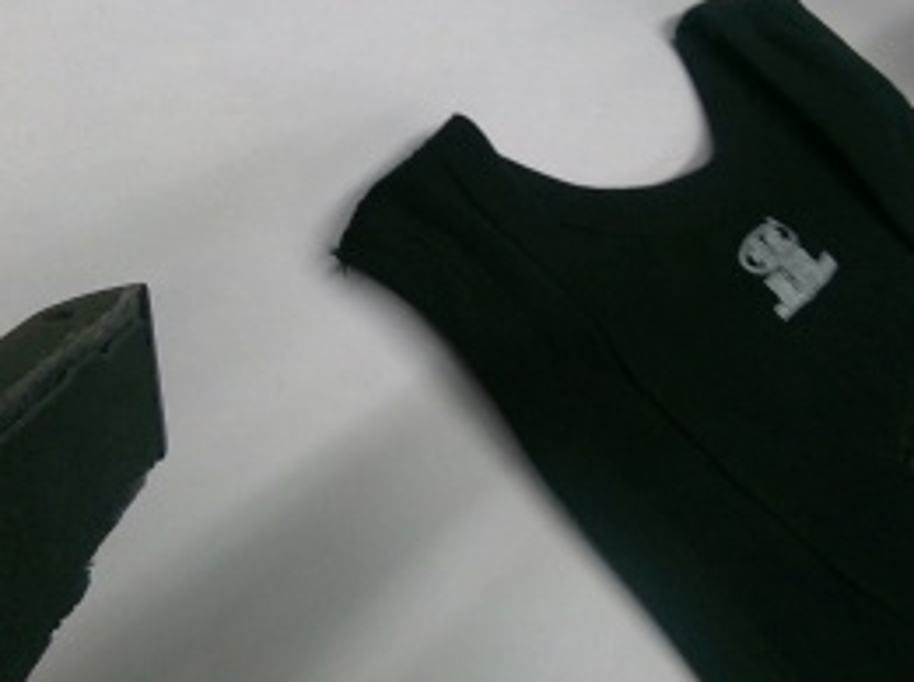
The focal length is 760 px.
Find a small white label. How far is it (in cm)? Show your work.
Position in the image: (786, 267)
Edge pixels: (751, 232), (815, 296)
Size in the image = √((815 - 751)² + (296 - 232)²) = 91 px
Real size ≈ 2.5 cm
Distance from the camera = focal length · real size / size in the image = 760 · 2.5 / 91 = 20.9 cm
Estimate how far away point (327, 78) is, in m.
0.206
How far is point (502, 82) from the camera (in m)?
0.224
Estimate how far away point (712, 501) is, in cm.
16.9
